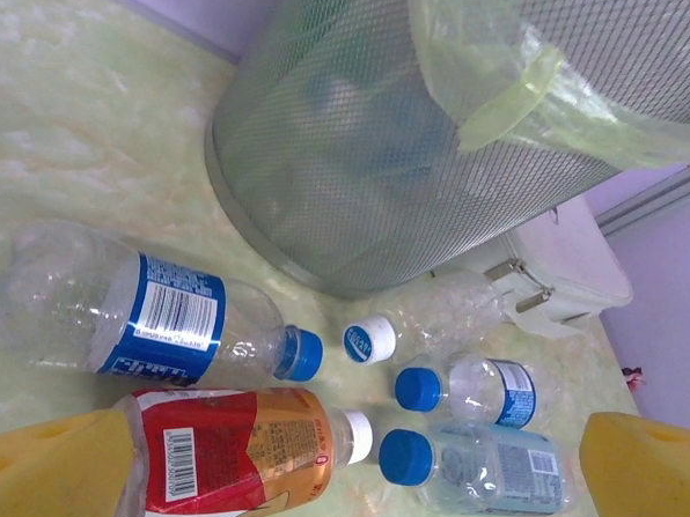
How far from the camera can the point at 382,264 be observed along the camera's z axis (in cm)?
31.0

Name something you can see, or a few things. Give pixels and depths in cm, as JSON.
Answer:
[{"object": "bin", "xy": [442, 161], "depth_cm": 22.6}, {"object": "white cap", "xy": [369, 340], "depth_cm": 28.7}, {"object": "red-labelled bottle", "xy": [228, 460], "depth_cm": 18.1}, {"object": "blue-labelled bottle", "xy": [164, 323], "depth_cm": 19.5}]

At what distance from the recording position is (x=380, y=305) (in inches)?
12.94

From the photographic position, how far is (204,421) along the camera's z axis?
0.600 feet

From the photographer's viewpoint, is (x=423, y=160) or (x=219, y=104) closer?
(x=423, y=160)

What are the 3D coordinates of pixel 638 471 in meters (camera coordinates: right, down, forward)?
(0.048, 0.035, 0.073)

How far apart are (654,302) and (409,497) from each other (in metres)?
0.599

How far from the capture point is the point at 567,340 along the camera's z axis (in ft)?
1.897

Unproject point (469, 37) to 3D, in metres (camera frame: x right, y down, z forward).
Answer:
(0.049, -0.086, 0.177)

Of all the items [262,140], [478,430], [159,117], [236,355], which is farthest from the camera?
[159,117]

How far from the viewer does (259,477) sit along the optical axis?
187mm

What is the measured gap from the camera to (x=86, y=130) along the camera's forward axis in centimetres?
27.9

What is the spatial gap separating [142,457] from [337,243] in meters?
0.167

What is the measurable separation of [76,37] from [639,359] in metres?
0.807

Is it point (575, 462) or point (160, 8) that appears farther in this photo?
point (575, 462)

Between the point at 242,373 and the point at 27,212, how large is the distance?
140 mm

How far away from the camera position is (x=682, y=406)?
0.637m

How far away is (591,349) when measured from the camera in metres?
0.613
